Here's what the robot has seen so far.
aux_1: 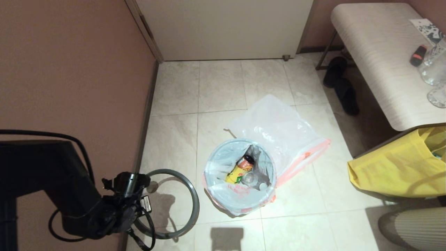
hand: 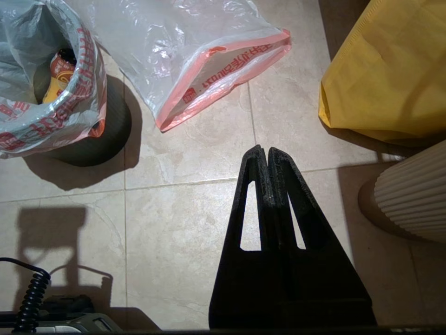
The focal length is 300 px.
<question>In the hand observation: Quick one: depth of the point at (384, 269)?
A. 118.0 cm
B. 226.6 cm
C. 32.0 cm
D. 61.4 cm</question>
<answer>D</answer>
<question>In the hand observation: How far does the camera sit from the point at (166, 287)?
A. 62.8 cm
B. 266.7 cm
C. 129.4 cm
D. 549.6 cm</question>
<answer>A</answer>
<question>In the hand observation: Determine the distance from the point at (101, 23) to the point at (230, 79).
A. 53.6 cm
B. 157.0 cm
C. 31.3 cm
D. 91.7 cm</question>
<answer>C</answer>
